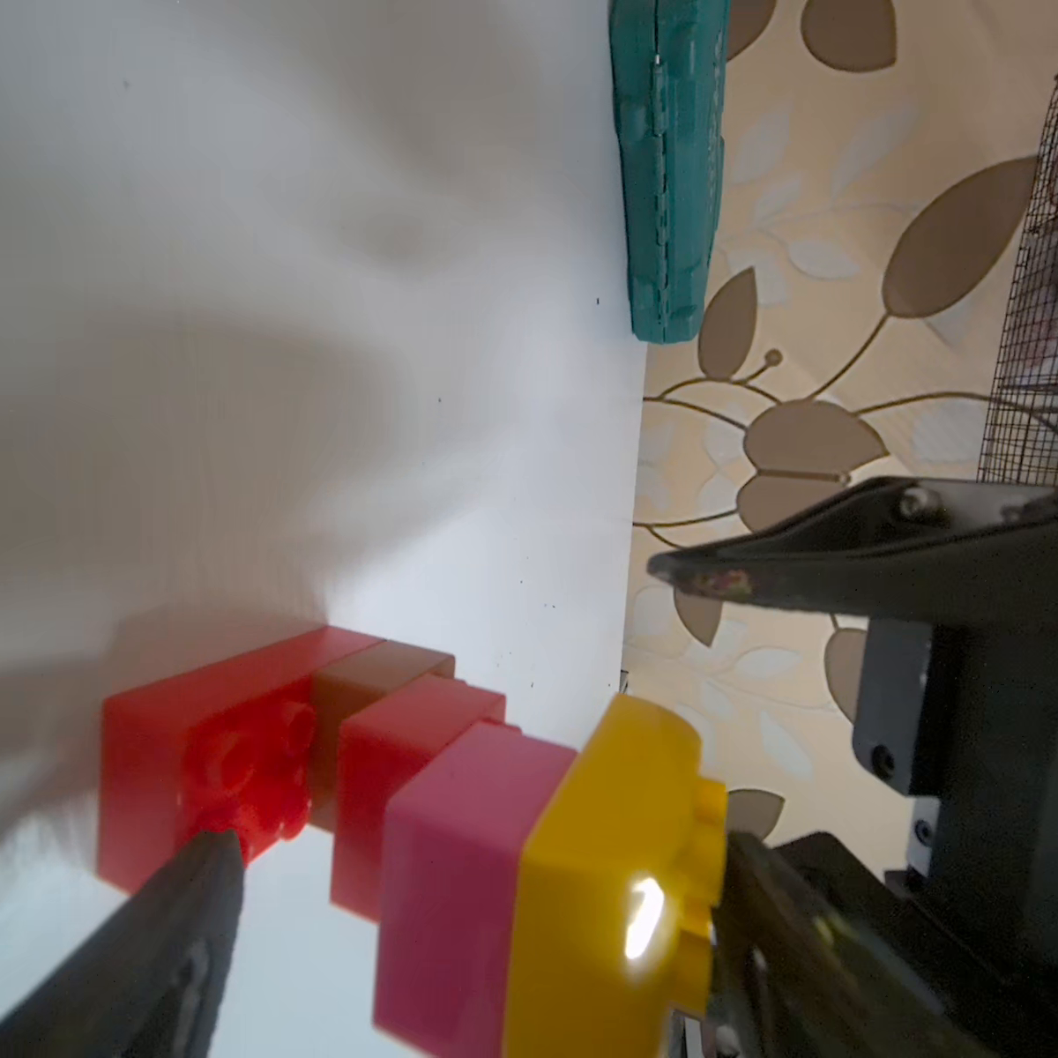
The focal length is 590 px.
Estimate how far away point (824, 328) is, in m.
0.61
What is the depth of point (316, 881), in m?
0.17
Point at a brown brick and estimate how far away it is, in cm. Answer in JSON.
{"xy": [376, 670], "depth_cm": 12.8}
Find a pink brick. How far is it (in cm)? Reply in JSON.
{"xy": [464, 813], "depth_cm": 8.2}
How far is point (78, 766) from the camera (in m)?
0.10
